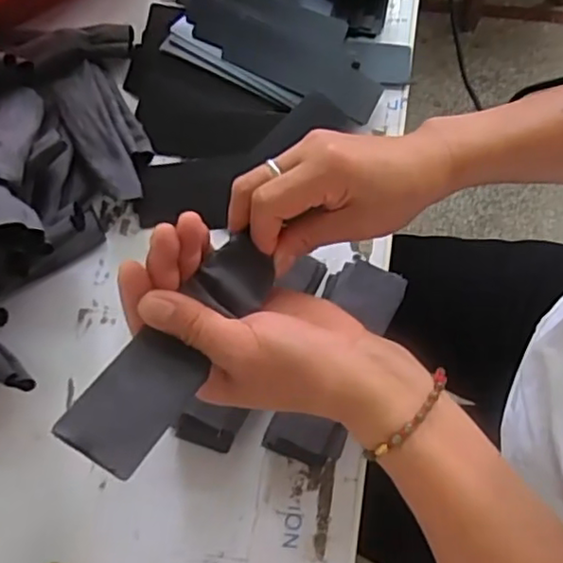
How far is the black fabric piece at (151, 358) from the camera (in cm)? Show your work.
Endpoints: (263, 253), (86, 459)
True span ≈ 14.3 cm
Span in pixels = √((263 − 86)² + (459 − 253)²) = 272 px
Focal length ≈ 620 px
Depth = focal length × true span ÷ span in pixels = 620 × 14.3 ÷ 272 = 32.6 cm
